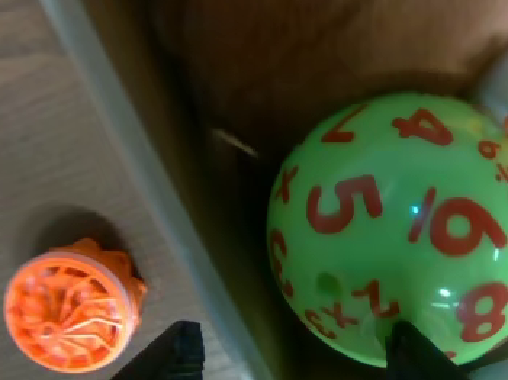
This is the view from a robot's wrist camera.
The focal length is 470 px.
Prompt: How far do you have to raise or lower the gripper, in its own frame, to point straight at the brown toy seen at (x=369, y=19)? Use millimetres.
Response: Up by 57mm.

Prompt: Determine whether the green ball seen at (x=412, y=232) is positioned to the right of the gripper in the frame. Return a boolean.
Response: True

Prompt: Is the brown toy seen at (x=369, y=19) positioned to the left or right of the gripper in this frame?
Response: Right.

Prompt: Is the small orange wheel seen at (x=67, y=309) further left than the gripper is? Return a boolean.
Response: True

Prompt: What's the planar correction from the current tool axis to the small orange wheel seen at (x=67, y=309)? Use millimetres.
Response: Left by 84mm, then down by 54mm.

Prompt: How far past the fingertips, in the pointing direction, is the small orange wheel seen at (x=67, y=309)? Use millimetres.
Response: 71mm.

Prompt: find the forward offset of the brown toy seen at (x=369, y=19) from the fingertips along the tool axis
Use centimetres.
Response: 4.6cm.

